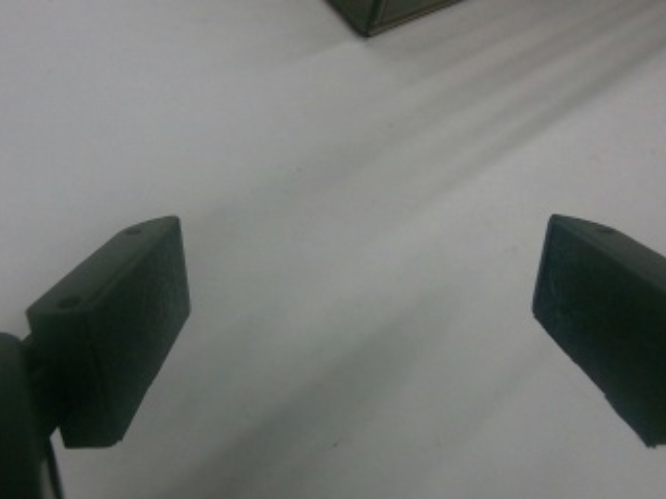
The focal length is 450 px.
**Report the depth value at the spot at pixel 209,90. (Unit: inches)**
About 6.2 in

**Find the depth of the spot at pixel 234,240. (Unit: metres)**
About 0.136 m

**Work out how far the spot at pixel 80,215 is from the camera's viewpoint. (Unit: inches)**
About 5.1 in

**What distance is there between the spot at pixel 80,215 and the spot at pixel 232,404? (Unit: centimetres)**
About 7.0 cm

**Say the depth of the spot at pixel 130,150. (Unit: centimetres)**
About 14.1 cm

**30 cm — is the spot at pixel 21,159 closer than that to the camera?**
Yes

